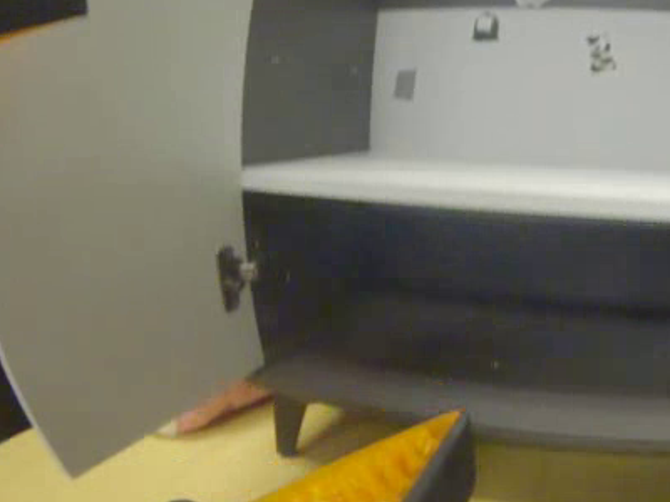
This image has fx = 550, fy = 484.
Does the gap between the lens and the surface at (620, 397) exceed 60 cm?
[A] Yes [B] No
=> B
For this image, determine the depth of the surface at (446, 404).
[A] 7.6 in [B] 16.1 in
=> B
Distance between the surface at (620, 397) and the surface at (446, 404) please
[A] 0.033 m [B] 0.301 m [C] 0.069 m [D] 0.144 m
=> D
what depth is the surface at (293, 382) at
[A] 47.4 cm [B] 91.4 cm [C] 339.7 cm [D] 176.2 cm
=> A
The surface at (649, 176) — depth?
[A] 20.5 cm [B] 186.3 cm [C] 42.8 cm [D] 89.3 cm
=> C
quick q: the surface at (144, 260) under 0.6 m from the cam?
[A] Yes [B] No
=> A
